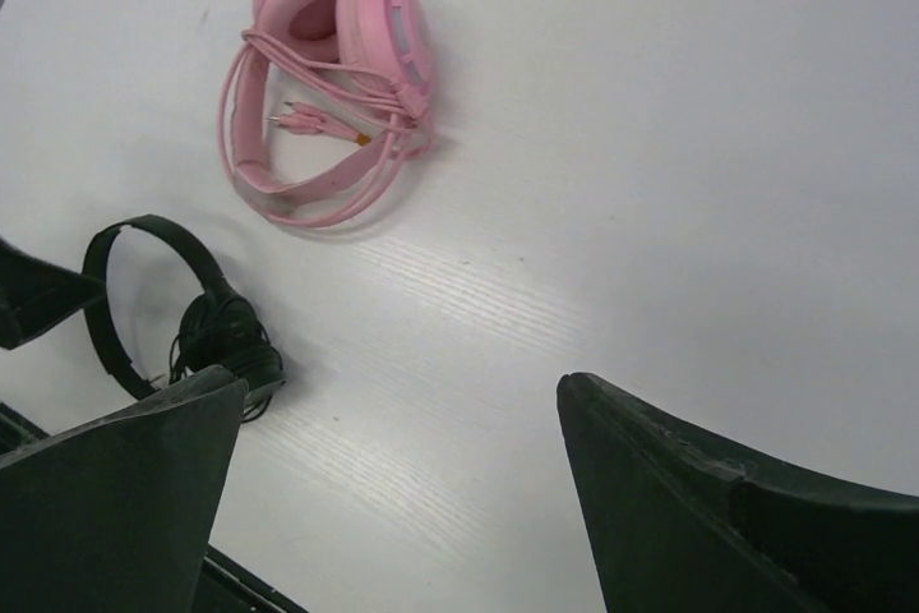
Which way is the pink headphones at 354,37, left or right of the gripper jaws?
In the photo, the pink headphones at 354,37 is found to the left of the gripper.
How far should the end effector advance along its axis to be level with the pink headphones at 354,37?
Along the tool axis, the pink headphones at 354,37 sits beyond the tool tip by 31 centimetres.
